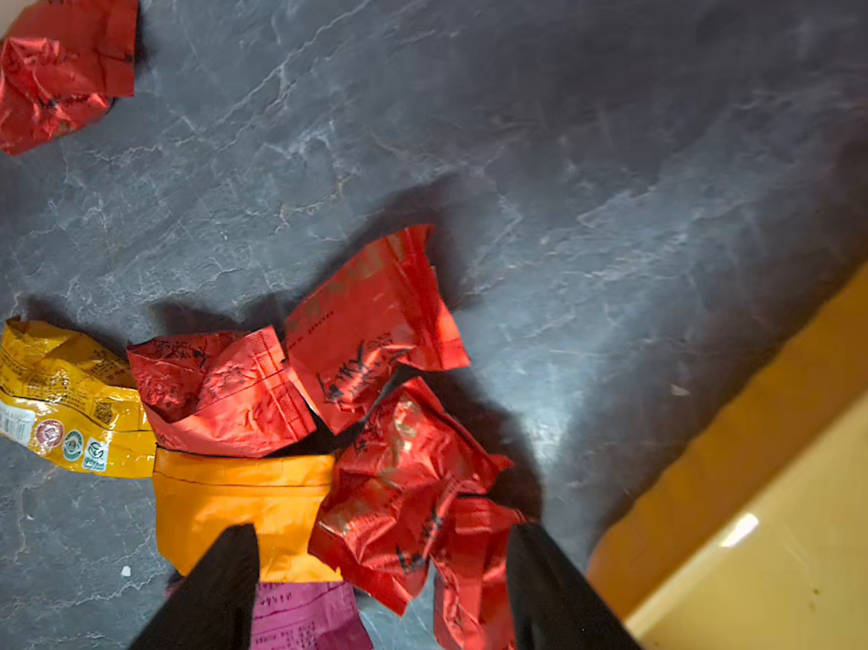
Test item: indicate whether the pink packet is located left or right of the gripper.
Options: left | right
left
Tell me how much farther the gripper must advance to line up with the pink packet.
Options: 0.256 m | 0.066 m | 0.034 m | 0.130 m
0.066 m
Can you tell how far the red tea bag seen at column 377, row 320 is from the camera?
Options: 0.178 m | 0.097 m
0.178 m
in gripper-cam coordinates, is the pink packet an up move or a down move?
Options: up | down
down
